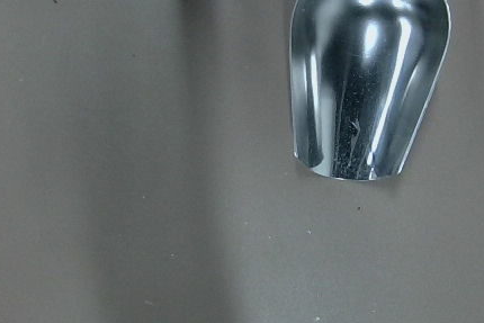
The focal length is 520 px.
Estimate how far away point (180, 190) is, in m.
0.356
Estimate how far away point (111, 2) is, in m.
0.358
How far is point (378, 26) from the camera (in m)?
0.324
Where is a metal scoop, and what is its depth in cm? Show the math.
Position in the image: (372, 16)
Opposite edges: (293, 13), (448, 13)
Apparent size = 448 − 293 = 155 px
Physical size ≈ 9.6 cm
Depth = focal length × physical size ÷ apparent size = 520 × 9.6 ÷ 155 = 32.2 cm
